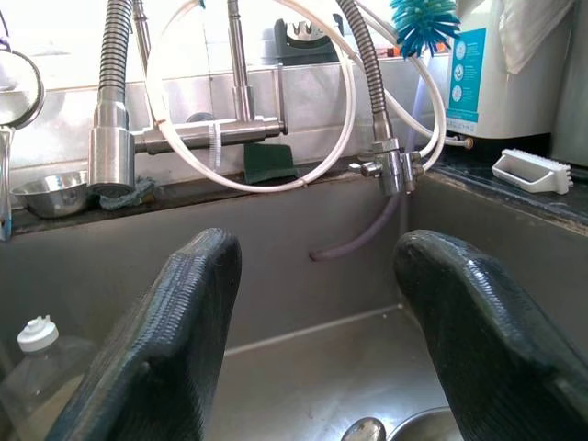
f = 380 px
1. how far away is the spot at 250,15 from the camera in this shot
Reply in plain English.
The distance from the camera to the spot at 250,15 is 0.465 m.
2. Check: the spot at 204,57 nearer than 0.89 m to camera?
yes
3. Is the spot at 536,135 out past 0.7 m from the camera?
no
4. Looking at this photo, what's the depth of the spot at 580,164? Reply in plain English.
The distance from the camera to the spot at 580,164 is 0.365 m.
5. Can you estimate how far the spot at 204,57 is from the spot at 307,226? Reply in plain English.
Taking depth into account, the spot at 307,226 and the spot at 204,57 are 0.237 m apart.
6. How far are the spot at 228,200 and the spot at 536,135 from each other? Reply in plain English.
The segment joining the spot at 228,200 and the spot at 536,135 has a length of 0.362 m.
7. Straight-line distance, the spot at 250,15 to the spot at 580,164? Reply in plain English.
A string stretched from the spot at 250,15 to the spot at 580,164 would measure 0.407 m.
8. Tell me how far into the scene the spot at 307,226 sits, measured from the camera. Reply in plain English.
The spot at 307,226 is at a depth of 0.466 m.
